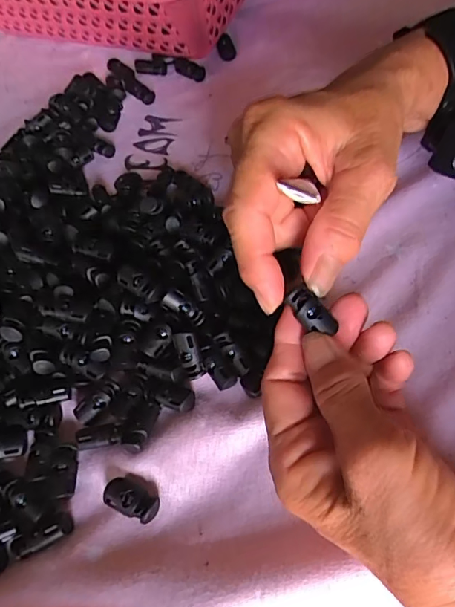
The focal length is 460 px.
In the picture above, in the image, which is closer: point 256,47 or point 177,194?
point 177,194

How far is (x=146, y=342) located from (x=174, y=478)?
0.074 m

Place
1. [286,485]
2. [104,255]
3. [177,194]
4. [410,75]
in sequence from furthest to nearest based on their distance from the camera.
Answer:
[177,194]
[104,255]
[410,75]
[286,485]

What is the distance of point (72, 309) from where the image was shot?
277mm

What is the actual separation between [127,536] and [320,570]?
9.5 centimetres

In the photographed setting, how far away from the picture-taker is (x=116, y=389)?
10.67 inches

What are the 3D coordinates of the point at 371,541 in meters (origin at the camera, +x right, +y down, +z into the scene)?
(0.050, 0.083, 0.155)

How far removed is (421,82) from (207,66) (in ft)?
0.748

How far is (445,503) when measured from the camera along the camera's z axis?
147 mm

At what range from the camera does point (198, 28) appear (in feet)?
1.236

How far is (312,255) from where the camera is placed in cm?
20.2

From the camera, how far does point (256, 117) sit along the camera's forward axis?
0.654ft

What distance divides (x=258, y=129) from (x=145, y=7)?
9.25 inches

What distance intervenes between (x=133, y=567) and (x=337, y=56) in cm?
40.3

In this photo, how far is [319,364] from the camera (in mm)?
195

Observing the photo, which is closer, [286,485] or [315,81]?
[286,485]

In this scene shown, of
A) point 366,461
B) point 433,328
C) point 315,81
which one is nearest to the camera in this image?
point 366,461

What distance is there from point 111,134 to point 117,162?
0.032 m

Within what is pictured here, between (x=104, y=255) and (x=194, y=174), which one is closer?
(x=104, y=255)

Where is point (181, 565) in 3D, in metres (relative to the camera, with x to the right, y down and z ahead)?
(-0.021, 0.121, 0.215)

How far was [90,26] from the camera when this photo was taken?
1.371ft

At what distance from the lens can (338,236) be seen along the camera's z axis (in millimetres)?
200

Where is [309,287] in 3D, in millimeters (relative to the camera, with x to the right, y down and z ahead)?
(37, -7, 204)
